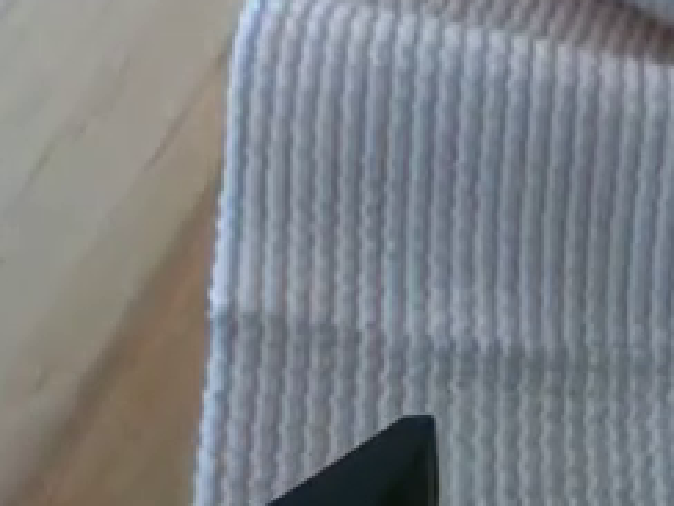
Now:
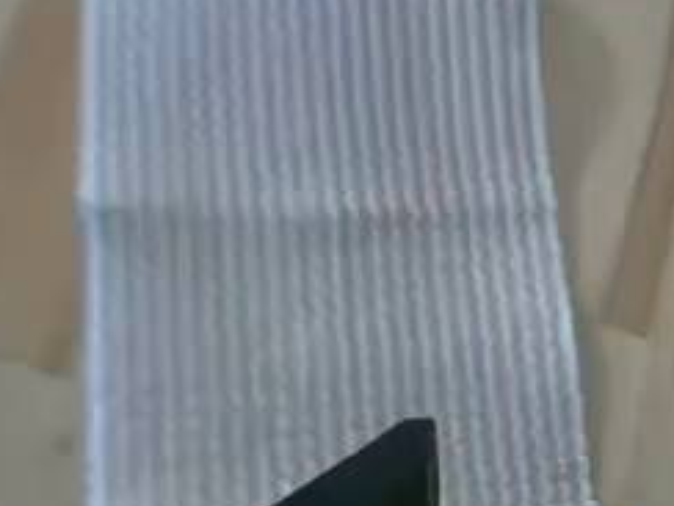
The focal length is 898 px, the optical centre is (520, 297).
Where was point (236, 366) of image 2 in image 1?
out of view
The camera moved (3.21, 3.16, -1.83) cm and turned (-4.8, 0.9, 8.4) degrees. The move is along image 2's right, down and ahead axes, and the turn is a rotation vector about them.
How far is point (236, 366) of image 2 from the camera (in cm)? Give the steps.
In image 1: out of view, so can't triangulate
Estimated depth ≈ 13.8 cm
